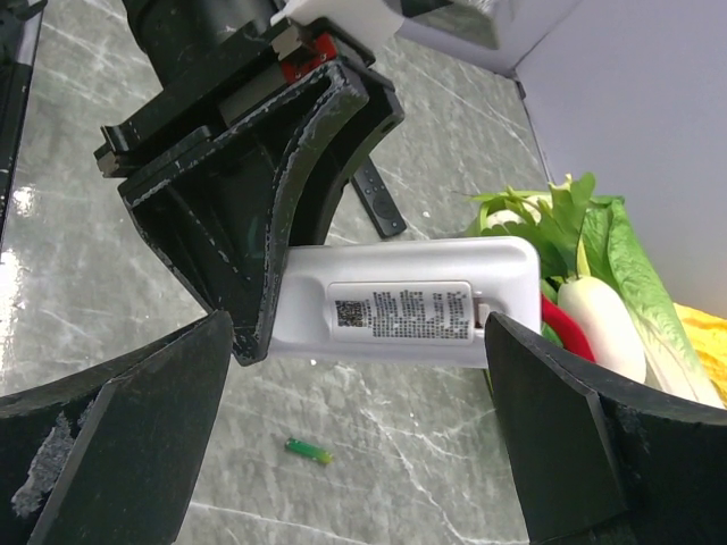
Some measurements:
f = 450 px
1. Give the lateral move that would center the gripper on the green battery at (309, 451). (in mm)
50 mm left.
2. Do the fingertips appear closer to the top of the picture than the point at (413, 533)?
Yes.
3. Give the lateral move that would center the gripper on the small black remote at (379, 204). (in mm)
13 mm right.
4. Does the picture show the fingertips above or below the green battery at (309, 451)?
Above.
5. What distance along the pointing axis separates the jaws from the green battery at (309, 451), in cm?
Approximately 4.8 cm.
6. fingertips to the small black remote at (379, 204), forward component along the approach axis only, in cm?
Approximately 32.6 cm.
